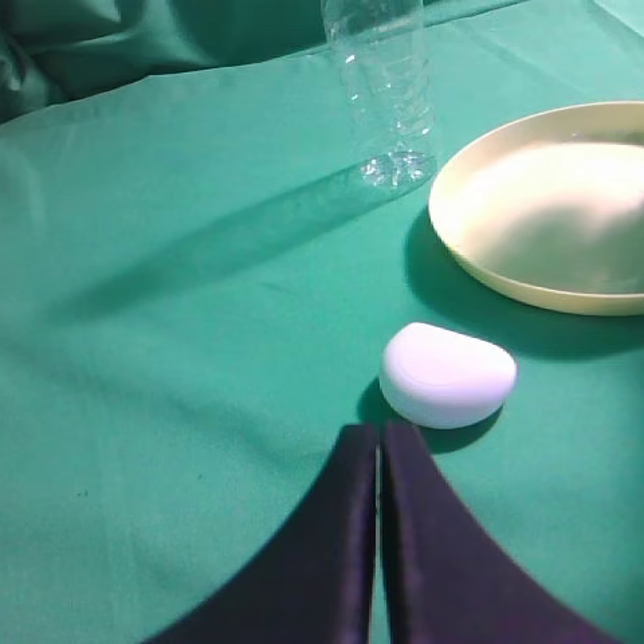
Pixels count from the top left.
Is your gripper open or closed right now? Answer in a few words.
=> Closed, or very nearly so.
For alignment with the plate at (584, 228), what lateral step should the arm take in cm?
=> Right 12 cm
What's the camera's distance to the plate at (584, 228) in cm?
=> About 37 cm
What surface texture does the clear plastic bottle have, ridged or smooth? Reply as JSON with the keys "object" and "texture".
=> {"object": "clear plastic bottle", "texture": "ridged"}
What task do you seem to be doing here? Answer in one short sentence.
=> I seem to be reaching toward a small rounded white object on a green cloth, perhaps to move it to the nearby dish.
